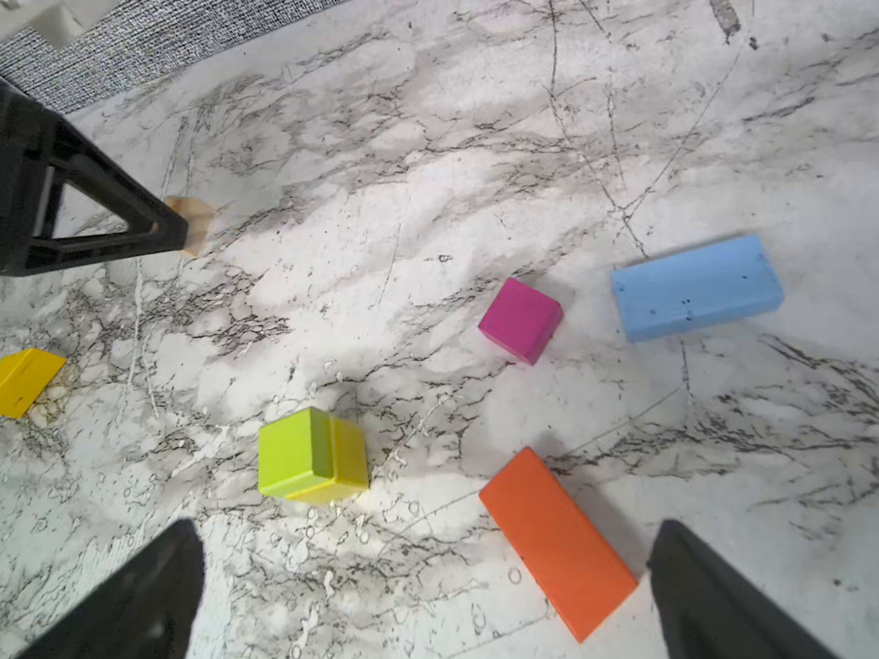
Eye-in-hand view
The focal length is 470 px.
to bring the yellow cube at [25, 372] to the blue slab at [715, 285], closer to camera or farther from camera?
Closer.
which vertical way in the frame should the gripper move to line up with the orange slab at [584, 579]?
Down.
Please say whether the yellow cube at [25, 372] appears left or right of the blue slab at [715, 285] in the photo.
Left.
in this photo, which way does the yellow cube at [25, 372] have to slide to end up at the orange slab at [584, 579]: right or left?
Right.
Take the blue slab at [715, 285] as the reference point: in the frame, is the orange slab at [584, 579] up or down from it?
Down.
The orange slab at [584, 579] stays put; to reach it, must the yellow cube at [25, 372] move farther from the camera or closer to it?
Closer.
